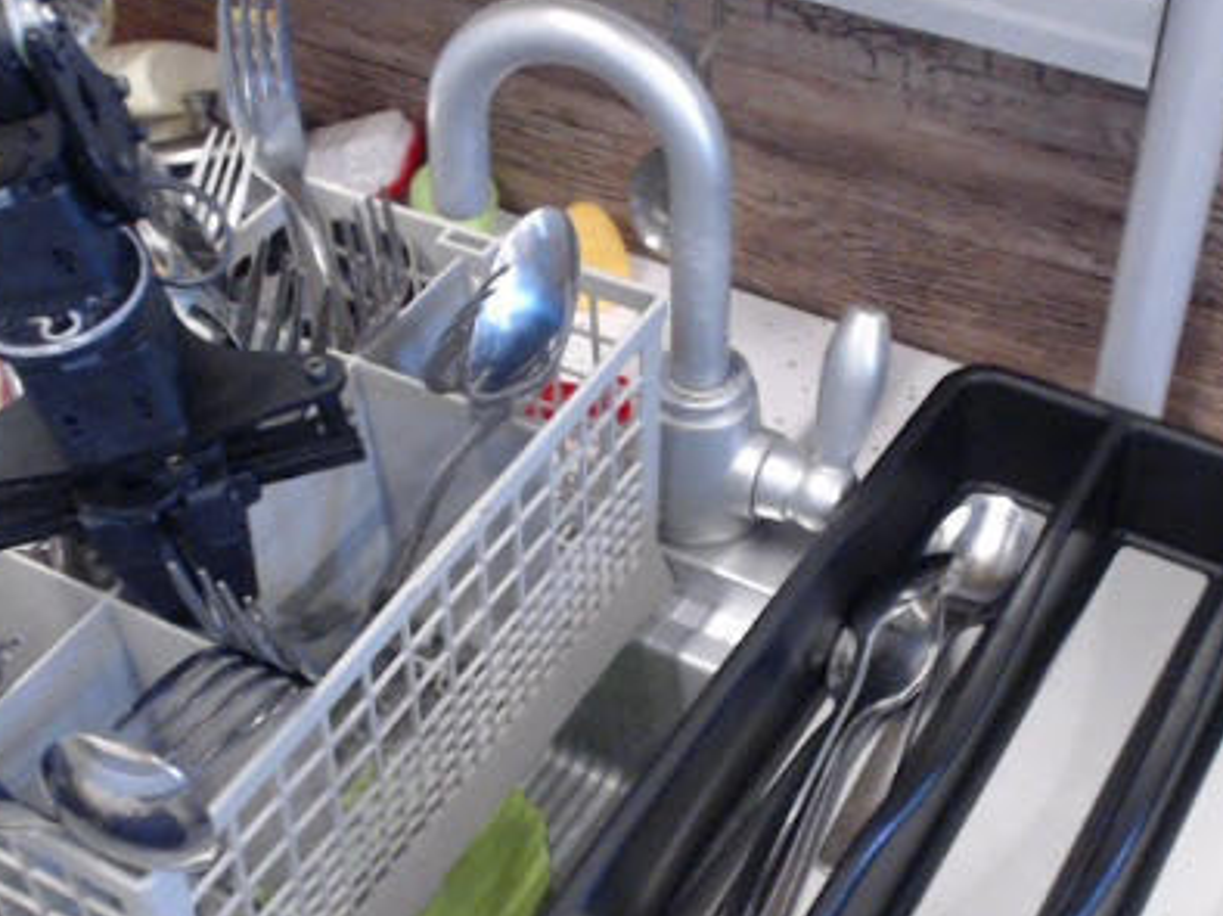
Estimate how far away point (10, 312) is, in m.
0.395
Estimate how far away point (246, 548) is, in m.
0.466
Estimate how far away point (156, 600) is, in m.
0.474
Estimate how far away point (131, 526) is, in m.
0.450
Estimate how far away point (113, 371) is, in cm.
41.4
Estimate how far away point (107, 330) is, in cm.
39.6
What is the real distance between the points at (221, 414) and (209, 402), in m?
0.005
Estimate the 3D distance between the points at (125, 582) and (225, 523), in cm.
3.1
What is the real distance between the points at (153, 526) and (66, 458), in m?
0.046
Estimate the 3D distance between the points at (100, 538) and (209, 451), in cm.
3.3
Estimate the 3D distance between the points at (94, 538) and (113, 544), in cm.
0.5
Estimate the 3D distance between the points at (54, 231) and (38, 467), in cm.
7.5
